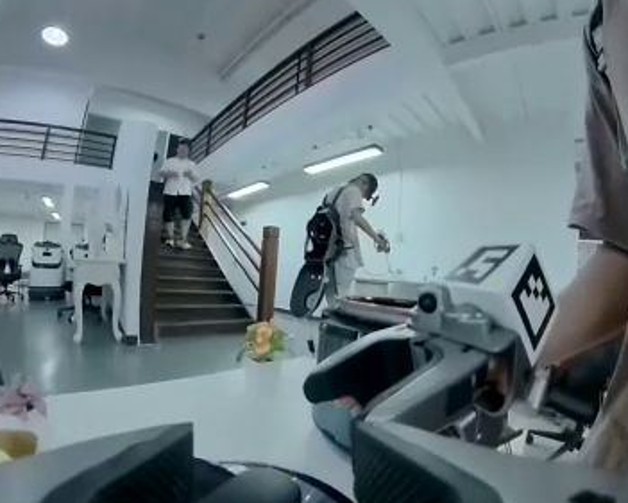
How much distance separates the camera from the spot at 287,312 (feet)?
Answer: About 14.9ft
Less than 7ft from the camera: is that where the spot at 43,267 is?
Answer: No
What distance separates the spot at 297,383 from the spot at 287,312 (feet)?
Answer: About 13.3ft
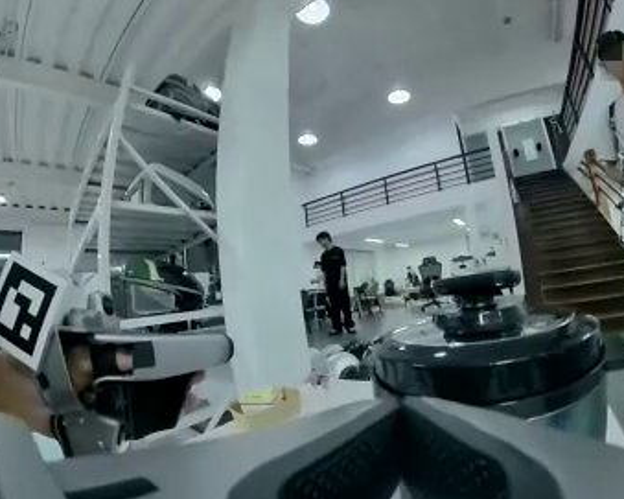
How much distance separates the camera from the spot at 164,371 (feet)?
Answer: About 0.6ft
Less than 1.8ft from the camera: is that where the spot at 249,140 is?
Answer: No
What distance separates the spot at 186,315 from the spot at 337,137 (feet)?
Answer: About 25.6ft
